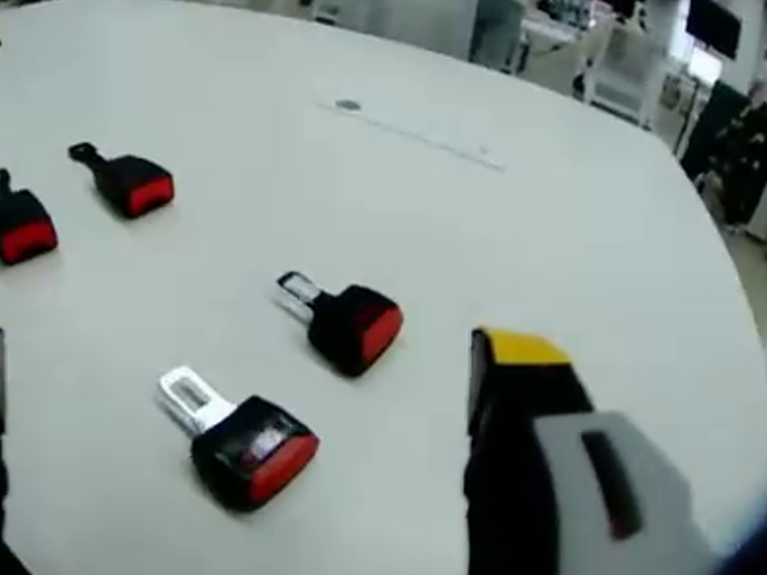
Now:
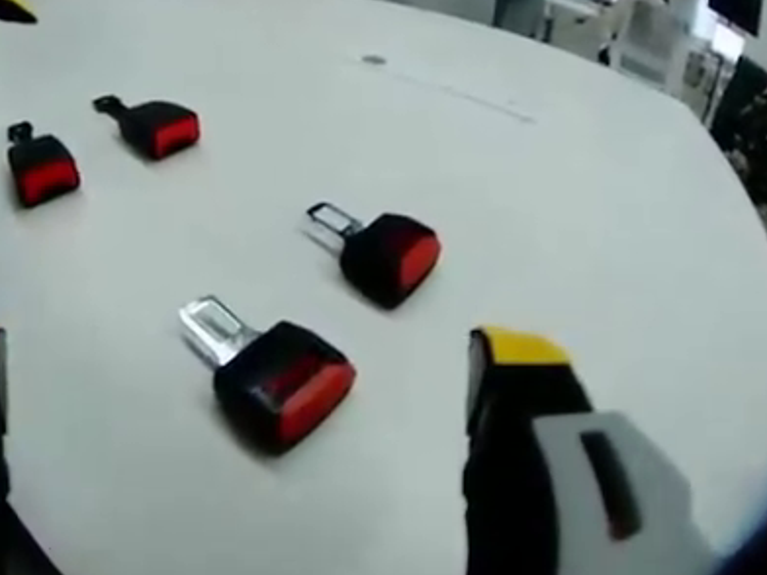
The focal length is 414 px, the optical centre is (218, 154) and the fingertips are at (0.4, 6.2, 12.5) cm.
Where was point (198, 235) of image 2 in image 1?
[173, 301]
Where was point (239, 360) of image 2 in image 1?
[215, 430]
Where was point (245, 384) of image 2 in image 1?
[220, 451]
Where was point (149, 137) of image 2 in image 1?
[125, 194]
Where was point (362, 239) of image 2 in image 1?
[330, 311]
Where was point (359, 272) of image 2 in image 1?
[325, 342]
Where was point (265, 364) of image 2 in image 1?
[238, 434]
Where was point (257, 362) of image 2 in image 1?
[231, 432]
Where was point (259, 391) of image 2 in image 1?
[232, 458]
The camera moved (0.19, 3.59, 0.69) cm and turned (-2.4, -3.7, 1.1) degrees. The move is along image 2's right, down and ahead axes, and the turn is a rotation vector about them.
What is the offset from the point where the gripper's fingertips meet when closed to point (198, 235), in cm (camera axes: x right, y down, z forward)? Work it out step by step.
Same point in image 1: (173, 301)
Lens distortion: too large to triangulate
Depth by eye ≈ 26.2 cm
Right of the camera = (x − centre x) × depth ÷ focal length = (198 − 218) × 26.2 ÷ 414 = -1.3 cm
Down from the camera = (y − centre y) × depth ÷ focal length = (235 − 154) × 26.2 ÷ 414 = 5.1 cm
Offset = (right, down, depth) − fingertips = (-1.3, 5.1, 26.2) − (0.4, 6.2, 12.5) = (-1.7, -1.1, 13.7) cm
Is that point where the fingertips would close? no
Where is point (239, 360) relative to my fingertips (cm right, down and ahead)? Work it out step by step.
Same point in image 1: (215, 430)
Lens distortion: too large to triangulate
Depth by eye ≈ 15.4 cm
Right of the camera ≈ 0.9 cm
Down from the camera ≈ 8.4 cm
Offset = (right, down, depth) − fingertips = (0.9, 8.4, 15.4) − (0.4, 6.2, 12.5) = (0.5, 2.2, 2.9) cm
Is that point where the fingertips would close? no
